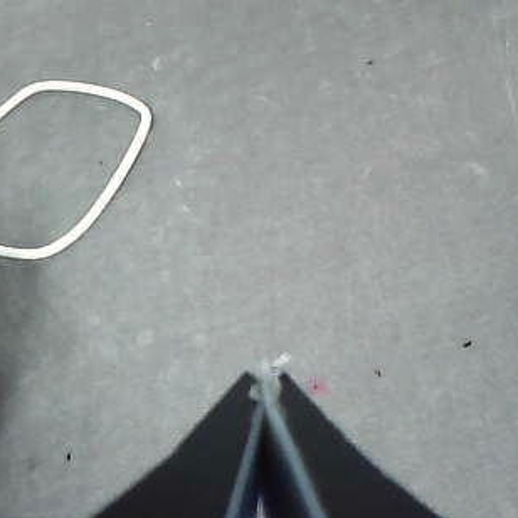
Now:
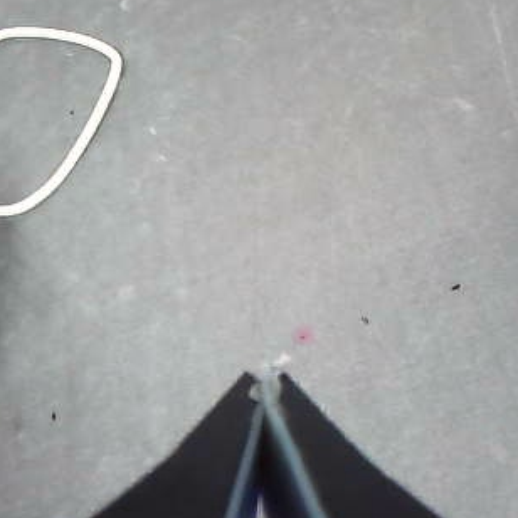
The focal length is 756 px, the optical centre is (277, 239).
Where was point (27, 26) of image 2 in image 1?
[62, 80]
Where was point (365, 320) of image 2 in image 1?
[378, 373]
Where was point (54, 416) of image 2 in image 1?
[69, 456]
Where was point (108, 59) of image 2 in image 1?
[138, 114]
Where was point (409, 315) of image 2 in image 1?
[421, 370]
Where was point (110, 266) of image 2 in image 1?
[130, 311]
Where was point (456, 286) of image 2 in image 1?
[468, 343]
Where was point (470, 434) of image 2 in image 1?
[478, 490]
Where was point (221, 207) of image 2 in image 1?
[240, 258]
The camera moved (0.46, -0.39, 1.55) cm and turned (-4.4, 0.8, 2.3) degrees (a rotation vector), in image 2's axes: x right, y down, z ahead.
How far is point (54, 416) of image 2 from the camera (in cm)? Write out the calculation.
Same point in image 1: (69, 456)
Lens distortion: small
With the camera's turn undone = (69, 456) rotated by (4.4, -0.8, -2.3) degrees = (69, 403)
Parallax in x = 69 − 54 = 15 px
Pixels from centre = 69 − 277 = -208 px
Depth = (focal length × move right − pixels from centre × move ahead) / parallax = (756 × 0.46 − (-208) × 1.55) / 15 = (347.76 − (-322.4)) / 15 = 670.16 / 15 = 44.7 cm
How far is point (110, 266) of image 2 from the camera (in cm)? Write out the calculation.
Same point in image 1: (130, 311)
Lens distortion: small
With the camera's turn undone = (130, 311) rotated by (4.4, -0.8, -2.3) degrees = (122, 259)
Parallax in x = 122 − 110 = 12 px
Pixels from centre = 122 − 277 = -155 px
Depth = (focal length × move right − pixels from centre × move ahead) / parallax = (756 × 0.46 − (-155) × 1.55) / 12 = (347.76 − (-240.25)) / 12 = 588.01 / 12 = 49.0 cm
